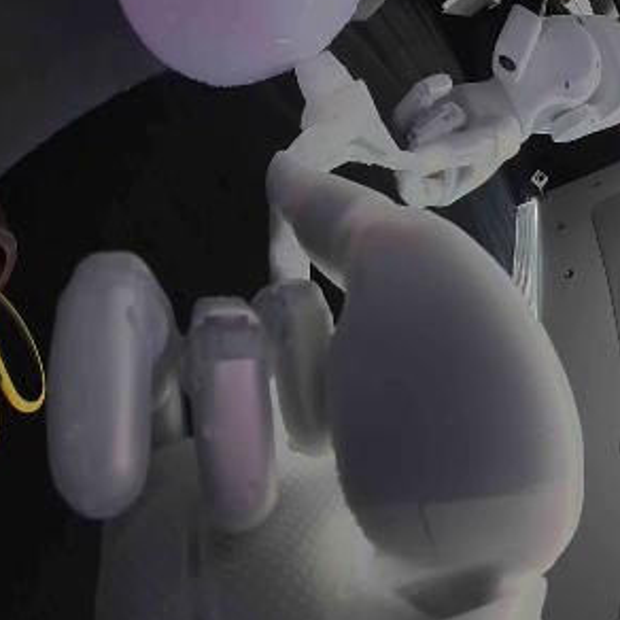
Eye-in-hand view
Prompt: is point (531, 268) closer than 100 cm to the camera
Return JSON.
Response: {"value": false}

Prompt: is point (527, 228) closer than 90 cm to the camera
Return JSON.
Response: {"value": false}

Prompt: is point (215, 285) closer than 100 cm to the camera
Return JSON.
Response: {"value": true}

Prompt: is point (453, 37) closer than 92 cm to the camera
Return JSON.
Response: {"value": false}

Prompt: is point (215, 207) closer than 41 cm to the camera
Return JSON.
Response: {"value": false}

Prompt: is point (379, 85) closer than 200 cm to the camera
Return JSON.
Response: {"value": true}

